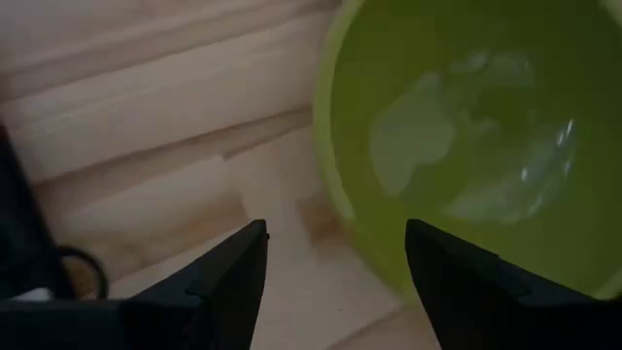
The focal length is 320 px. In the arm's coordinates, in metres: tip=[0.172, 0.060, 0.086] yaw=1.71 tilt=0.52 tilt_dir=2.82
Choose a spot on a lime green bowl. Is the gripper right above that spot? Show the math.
Lime green bowl: at (467, 105)
Going straight down, the gripper lands at: (289, 223)
Error right in the picture: about 0.122 m
Error up in the picture: about 0.083 m
Picture right, in the arm's axes = (cos(yaw), sin(yaw)) = (cos(1.71), sin(1.71)) = (-0.139, 0.990)
Picture up, in the arm's axes = (-sin(yaw), cos(yaw)) = (-0.990, -0.139)
Move = error right * picture right + error up * picture up = 0.122 * (-0.139, 0.990) + 0.083 * (-0.990, -0.139) = (-0.099, 0.109) m
Goal = tip + move = (0.172, 0.060) + (-0.099, 0.109) = (0.073, 0.169) m
Distance to move = sqrt((-0.099)^2 + 0.109^2) = 0.147 m
Lined up (within 0.02 m)? 0.147 >= 0.02, so no
